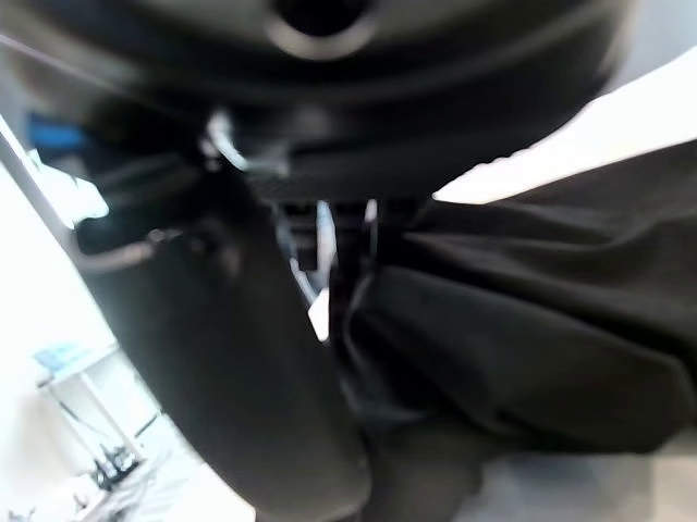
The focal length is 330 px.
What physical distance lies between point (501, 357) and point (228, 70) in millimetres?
105

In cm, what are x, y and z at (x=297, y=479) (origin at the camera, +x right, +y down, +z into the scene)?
(-1.3, 5.7, 8.9)

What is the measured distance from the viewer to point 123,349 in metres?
0.071

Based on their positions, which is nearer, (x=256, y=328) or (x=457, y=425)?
(x=256, y=328)

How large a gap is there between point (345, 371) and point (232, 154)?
8.5 cm

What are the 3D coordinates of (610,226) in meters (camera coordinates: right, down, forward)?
(0.103, -0.017, 0.128)

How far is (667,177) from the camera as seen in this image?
0.504 feet

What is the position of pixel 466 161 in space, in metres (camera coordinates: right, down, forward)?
(0.024, -0.022, 0.066)

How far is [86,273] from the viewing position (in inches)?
2.54

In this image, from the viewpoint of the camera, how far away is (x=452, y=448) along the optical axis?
109mm

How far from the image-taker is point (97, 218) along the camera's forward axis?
2.52 inches

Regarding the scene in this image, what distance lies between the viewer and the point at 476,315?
0.361ft

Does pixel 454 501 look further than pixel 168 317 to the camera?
Yes

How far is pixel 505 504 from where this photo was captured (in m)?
0.112

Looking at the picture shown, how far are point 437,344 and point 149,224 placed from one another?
0.298 ft

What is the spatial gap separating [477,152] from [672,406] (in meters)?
0.099

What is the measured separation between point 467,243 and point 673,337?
67 mm

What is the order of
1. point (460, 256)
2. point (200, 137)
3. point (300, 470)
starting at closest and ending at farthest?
point (200, 137), point (300, 470), point (460, 256)

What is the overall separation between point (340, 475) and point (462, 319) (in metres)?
0.062

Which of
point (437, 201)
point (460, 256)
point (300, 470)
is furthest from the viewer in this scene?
point (437, 201)

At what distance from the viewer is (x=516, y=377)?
10.3cm

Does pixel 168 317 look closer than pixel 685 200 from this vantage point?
Yes

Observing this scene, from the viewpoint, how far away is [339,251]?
0.118 metres
